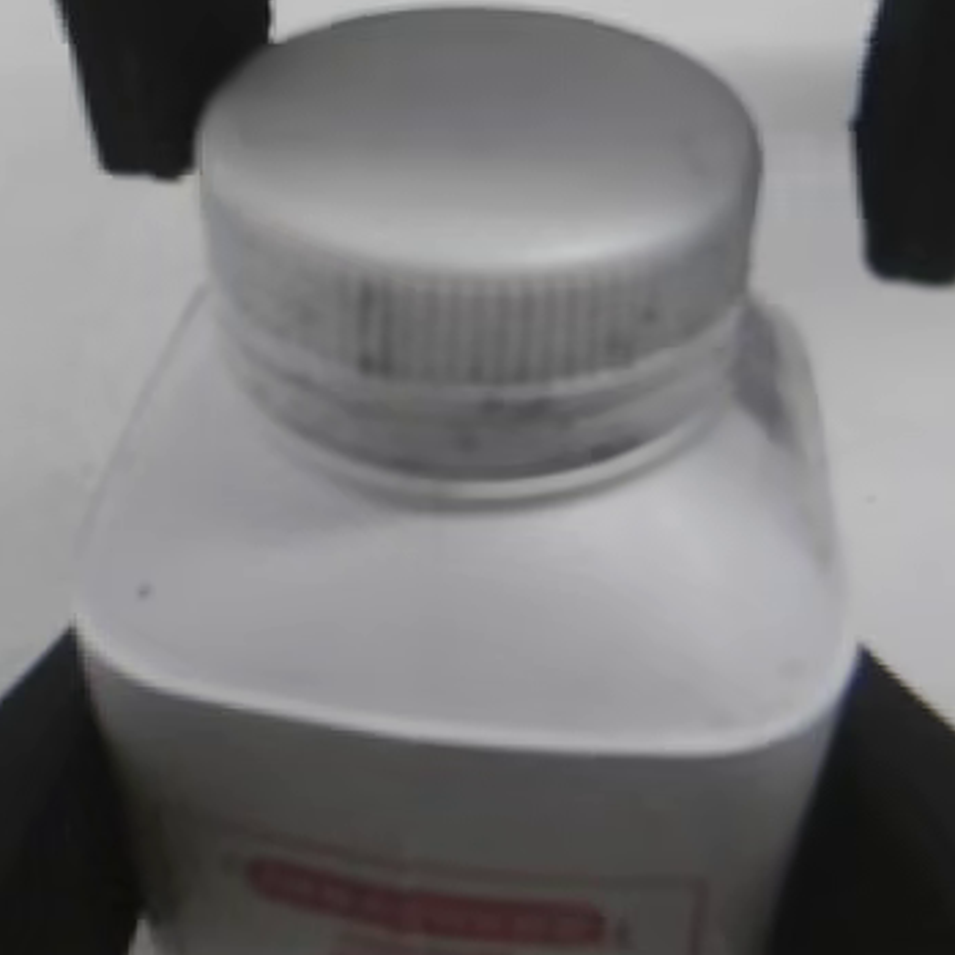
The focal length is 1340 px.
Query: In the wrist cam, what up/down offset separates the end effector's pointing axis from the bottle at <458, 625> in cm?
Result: Up: 2.8 cm.
